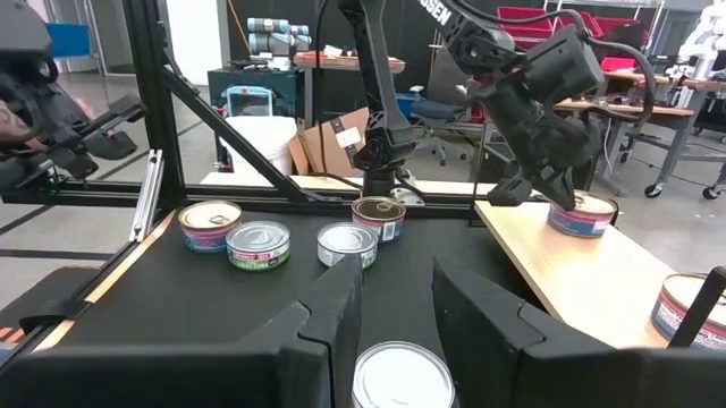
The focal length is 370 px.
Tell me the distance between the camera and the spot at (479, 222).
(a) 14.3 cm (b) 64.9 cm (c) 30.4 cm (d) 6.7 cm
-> b
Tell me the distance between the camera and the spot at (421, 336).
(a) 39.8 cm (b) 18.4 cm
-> a
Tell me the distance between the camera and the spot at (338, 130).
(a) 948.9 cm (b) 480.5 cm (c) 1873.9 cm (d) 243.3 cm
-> d
